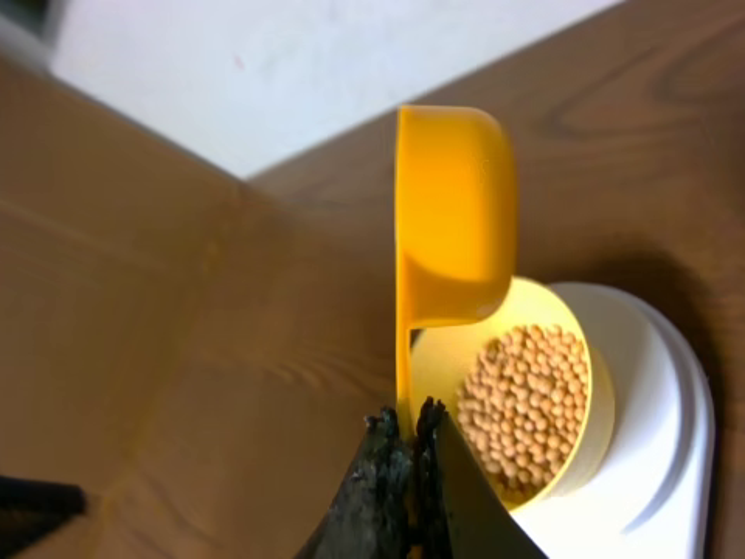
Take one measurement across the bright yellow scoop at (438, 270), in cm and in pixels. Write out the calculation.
True size ~ 2.8 cm
Edges: (396, 270), (511, 270)
Apparent size = 511 - 396 = 115 px
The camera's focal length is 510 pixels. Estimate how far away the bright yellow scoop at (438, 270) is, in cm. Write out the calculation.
Distance from the camera = focal length * true size / apparent size = 510 * 2.8 / 115 = 12.4 cm
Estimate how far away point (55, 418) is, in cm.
78.1
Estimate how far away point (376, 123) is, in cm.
65.1
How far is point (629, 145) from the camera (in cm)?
34.5
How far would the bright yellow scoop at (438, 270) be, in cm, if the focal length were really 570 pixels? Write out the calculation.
Distance from the camera = focal length * true size / apparent size = 570 * 2.8 / 115 = 13.9 cm
